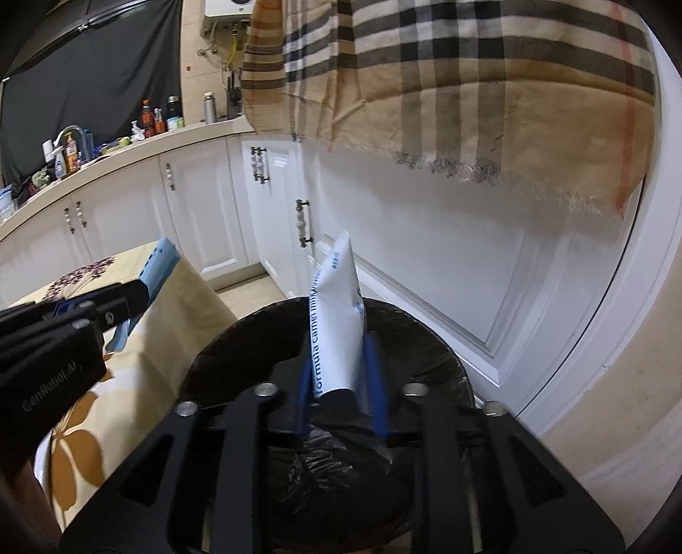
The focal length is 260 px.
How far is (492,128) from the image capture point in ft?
0.511

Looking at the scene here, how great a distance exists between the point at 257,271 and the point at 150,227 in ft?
1.916

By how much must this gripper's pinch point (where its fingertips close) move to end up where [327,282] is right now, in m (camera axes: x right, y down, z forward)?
(-0.008, -0.033, 0.004)

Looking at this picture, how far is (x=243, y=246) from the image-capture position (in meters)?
1.175

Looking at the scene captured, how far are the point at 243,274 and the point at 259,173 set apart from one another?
25.56 inches

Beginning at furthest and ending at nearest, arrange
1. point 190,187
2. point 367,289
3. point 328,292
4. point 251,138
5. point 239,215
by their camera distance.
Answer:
point 239,215 → point 190,187 → point 251,138 → point 367,289 → point 328,292

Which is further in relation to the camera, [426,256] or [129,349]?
[426,256]

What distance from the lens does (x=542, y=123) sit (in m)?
0.122

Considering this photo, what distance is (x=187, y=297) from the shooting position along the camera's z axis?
31.7 cm

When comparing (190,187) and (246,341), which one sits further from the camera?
(190,187)

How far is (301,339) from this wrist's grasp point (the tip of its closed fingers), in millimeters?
208

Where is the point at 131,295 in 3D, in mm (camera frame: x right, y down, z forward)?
(-103, 10, 98)

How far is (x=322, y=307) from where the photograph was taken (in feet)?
0.397

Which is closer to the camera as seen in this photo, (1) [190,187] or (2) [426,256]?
(2) [426,256]

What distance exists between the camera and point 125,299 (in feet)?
0.298

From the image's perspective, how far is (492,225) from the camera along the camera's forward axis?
0.758ft

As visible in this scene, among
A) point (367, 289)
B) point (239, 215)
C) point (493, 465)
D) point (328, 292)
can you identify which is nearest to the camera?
point (493, 465)

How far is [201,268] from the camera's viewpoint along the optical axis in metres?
1.102

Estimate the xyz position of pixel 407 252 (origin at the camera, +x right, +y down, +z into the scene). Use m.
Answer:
(0.091, -0.031, 0.358)

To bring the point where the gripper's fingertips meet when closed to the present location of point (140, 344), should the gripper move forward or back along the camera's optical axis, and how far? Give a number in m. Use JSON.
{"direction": "forward", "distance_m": 0.025}

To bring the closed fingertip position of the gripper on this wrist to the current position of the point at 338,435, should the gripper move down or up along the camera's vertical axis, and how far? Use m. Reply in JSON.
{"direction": "down", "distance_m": 0.145}

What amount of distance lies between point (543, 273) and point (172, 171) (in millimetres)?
1139

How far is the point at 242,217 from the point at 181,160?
388 millimetres

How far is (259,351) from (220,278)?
1.017 meters

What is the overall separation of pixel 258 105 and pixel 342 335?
0.487m

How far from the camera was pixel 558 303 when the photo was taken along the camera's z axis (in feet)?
0.619

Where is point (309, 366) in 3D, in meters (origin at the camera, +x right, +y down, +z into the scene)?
(-0.012, 0.034, 0.094)
